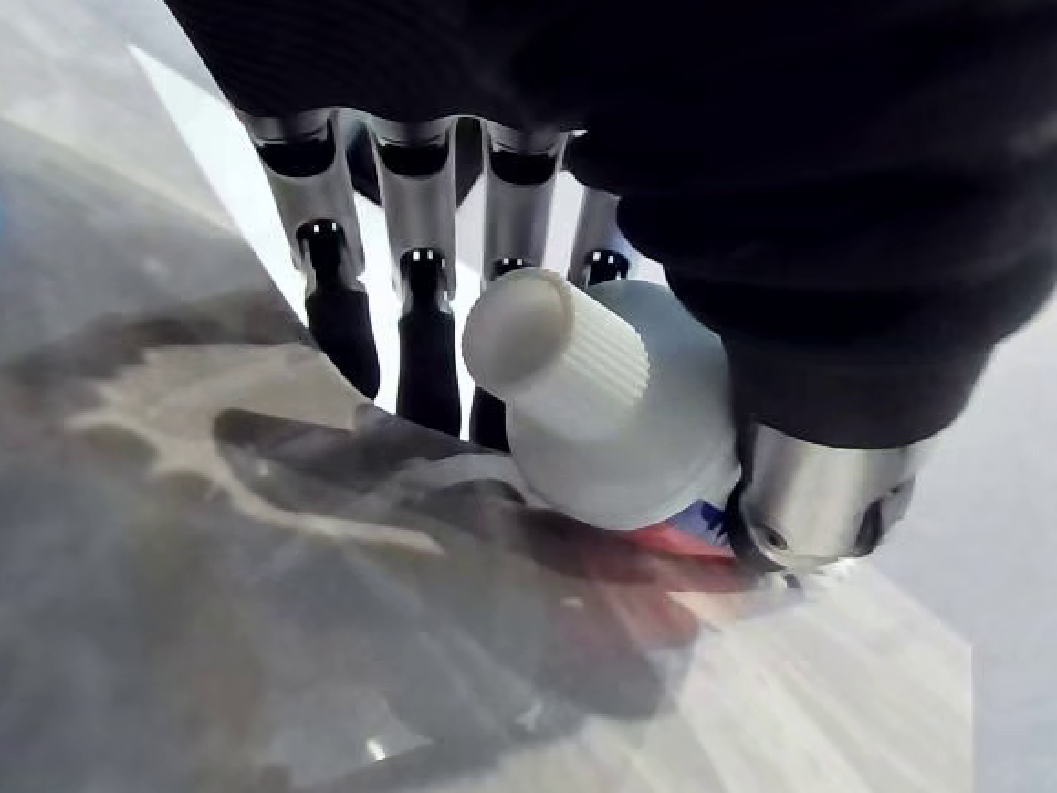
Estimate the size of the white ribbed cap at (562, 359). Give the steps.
Real size ≈ 3.4 cm
Edge pixels: (477, 303), (635, 408)
Apparent size = √((635 − 477)² + (408 − 303)²) = 190 px
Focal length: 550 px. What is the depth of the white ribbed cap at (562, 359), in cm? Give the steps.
Depth = focal length × real size / apparent size = 550 × 3.4 / 190 = 9.8 cm
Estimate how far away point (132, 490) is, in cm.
13.4
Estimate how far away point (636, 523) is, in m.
0.106
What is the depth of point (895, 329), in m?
0.058
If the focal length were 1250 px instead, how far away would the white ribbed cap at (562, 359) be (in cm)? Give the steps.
Depth = focal length × real size / apparent size = 1250 × 3.4 / 190 = 22.4 cm
